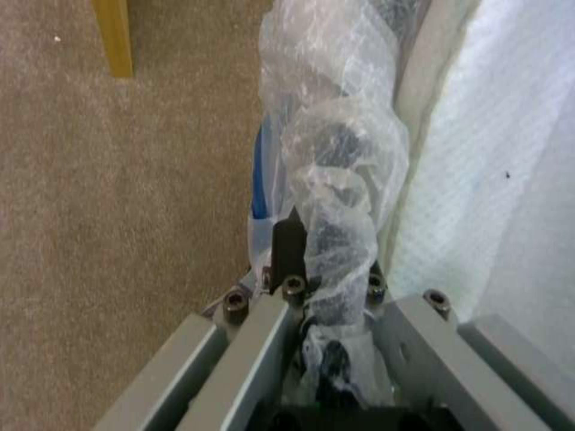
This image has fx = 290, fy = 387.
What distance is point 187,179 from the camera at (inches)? Approximately 14.8 inches.
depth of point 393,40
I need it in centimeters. Approximately 10.8 centimeters.
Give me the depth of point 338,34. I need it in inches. Approximately 4.2 inches.
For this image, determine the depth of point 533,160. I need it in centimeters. Approximately 12.0 centimeters.
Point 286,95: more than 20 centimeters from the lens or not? No.
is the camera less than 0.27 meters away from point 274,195 Yes.
